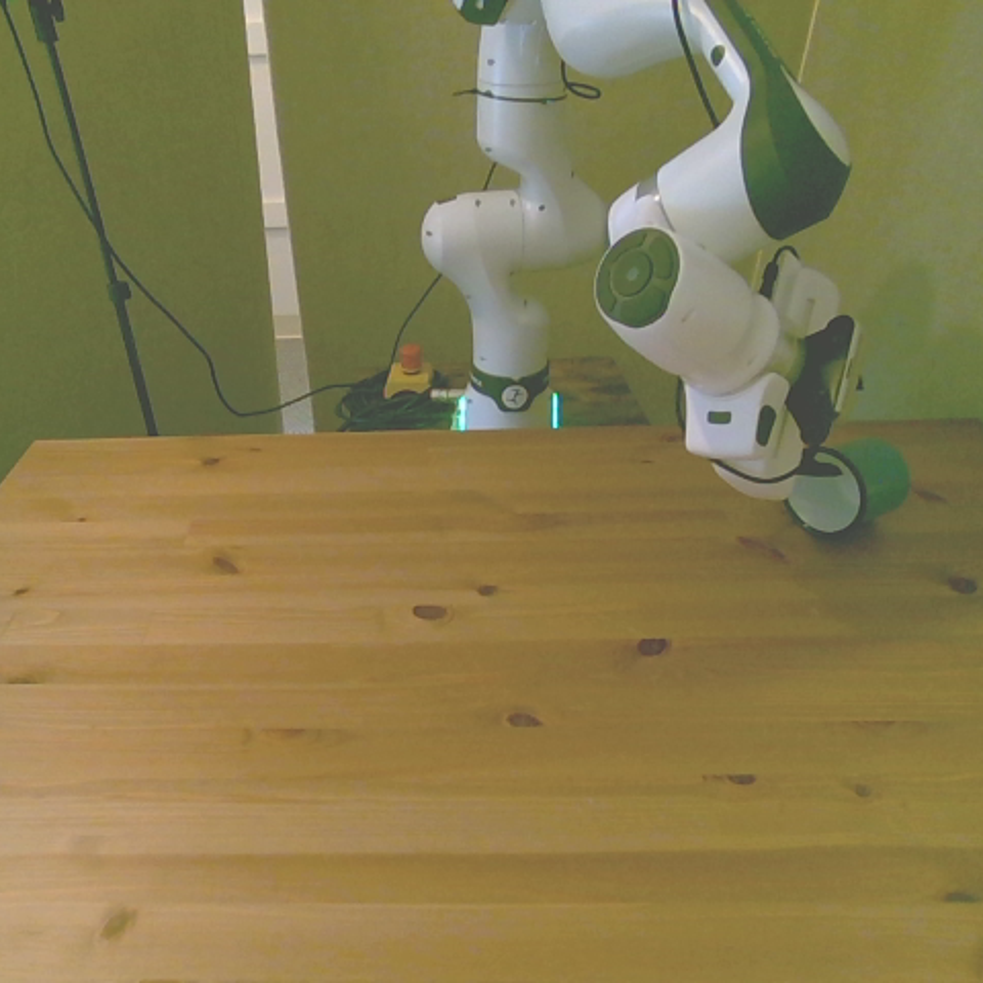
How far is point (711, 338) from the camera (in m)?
0.58
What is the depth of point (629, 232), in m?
0.58
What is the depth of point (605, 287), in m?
0.58
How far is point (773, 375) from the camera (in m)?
0.62
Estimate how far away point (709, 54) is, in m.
0.61
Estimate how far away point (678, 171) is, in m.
0.60
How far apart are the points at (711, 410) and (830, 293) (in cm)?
16.3
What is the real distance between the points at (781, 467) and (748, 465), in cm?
4.4
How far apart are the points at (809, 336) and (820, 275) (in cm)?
5.3
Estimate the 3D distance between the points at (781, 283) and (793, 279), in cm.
1.0
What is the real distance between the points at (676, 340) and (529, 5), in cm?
46.6
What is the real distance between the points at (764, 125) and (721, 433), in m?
0.23
